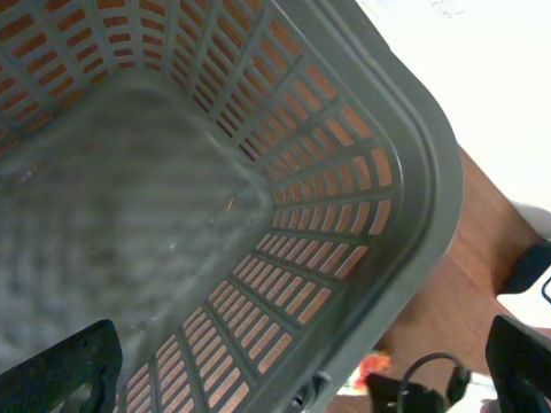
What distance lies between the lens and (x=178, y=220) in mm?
417

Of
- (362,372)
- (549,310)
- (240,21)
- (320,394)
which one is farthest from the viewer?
(549,310)

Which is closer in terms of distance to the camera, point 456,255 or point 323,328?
point 323,328

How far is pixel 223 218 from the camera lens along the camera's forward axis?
1.407 feet

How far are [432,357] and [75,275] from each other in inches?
18.48

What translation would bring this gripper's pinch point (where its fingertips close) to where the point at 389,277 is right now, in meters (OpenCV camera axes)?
(0.056, 0.005, 0.105)

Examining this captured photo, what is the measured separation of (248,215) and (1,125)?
23.8 cm

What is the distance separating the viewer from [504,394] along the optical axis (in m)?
0.081

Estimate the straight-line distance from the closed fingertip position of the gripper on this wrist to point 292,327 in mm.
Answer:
144

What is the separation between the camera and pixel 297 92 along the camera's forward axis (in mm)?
268

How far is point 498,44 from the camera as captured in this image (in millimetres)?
399

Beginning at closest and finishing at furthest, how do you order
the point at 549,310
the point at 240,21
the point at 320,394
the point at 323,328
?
the point at 320,394
the point at 323,328
the point at 240,21
the point at 549,310

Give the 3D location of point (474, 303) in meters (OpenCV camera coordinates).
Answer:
(0.305, 0.149, 0.544)

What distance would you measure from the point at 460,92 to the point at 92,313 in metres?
0.519

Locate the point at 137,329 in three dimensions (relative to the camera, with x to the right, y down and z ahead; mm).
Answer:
(-143, 128, 398)

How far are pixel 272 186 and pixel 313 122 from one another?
15.8 centimetres

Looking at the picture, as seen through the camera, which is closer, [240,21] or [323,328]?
[323,328]

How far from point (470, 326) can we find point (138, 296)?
46.7 cm

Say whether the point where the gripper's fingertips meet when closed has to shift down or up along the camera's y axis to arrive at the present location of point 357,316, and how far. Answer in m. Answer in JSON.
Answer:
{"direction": "down", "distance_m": 0.024}

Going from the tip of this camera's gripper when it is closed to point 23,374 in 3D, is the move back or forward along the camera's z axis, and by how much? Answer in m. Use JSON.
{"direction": "back", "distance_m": 0.023}

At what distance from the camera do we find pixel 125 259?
40.1 centimetres

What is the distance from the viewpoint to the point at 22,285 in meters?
0.376

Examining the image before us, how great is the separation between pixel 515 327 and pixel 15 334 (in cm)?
42.9

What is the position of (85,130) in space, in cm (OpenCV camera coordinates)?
(-19.4, -7.8, 39.8)

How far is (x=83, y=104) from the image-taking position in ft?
1.299

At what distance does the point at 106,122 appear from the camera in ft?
1.325

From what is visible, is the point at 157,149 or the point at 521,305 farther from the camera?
the point at 521,305
